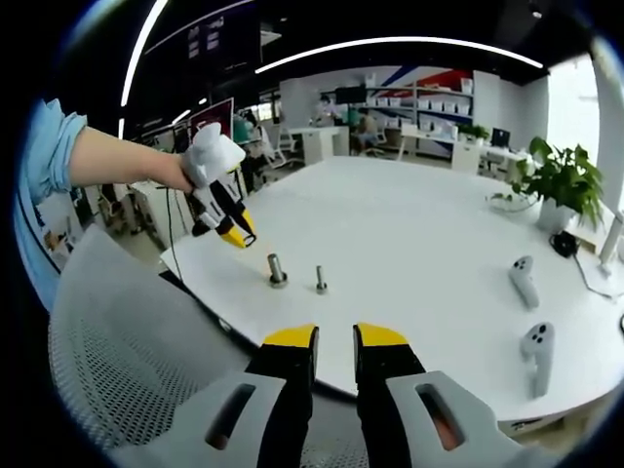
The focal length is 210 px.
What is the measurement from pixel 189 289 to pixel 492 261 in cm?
71.2

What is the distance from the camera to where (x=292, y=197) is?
765 millimetres

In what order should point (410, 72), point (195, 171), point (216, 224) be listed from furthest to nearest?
point (410, 72)
point (216, 224)
point (195, 171)

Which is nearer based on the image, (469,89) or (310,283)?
(310,283)

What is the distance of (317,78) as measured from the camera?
15.493 ft

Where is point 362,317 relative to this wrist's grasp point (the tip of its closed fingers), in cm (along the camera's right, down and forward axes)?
(4.8, 7.7, 18.7)

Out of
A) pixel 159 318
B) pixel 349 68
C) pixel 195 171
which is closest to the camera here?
pixel 195 171

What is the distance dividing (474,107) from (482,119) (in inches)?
12.28

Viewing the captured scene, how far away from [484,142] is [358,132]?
8.644ft

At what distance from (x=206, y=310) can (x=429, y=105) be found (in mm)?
5329

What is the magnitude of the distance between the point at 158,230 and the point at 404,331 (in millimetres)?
2131

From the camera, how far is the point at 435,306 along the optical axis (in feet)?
1.014

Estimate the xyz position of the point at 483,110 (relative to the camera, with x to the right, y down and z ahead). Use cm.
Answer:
(345.6, -274.8, 291.6)

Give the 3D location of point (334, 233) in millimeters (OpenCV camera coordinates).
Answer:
(24, -5, 529)

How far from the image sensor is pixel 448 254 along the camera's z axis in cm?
41.4

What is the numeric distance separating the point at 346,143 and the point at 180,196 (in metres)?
3.162

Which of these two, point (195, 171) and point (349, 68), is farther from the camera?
point (349, 68)

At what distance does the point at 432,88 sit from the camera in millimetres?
3478

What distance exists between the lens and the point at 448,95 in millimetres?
3298

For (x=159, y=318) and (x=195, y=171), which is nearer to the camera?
(x=195, y=171)

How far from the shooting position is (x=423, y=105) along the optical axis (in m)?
3.770

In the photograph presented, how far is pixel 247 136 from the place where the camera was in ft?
2.944

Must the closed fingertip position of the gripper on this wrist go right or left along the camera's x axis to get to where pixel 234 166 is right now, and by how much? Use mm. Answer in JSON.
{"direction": "left", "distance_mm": 137}

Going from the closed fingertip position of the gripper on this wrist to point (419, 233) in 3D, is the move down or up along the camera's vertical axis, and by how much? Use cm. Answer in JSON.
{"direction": "up", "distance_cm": 6.1}

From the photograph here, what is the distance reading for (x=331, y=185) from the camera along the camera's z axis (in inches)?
32.75

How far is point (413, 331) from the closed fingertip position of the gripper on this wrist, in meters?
0.216

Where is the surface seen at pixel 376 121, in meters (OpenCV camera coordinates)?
(1.306, -2.921, 4.612)
